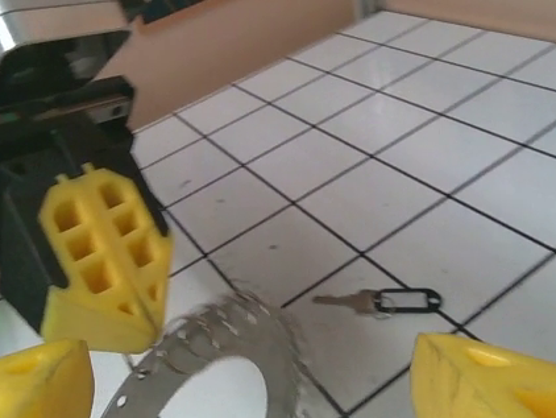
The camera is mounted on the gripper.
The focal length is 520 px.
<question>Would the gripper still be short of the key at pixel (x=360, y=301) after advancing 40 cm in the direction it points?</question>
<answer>no</answer>
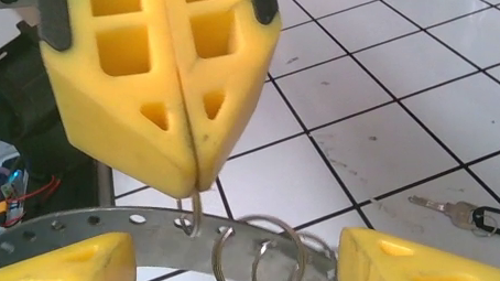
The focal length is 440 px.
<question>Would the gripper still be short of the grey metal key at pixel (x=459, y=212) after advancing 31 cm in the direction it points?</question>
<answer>no</answer>
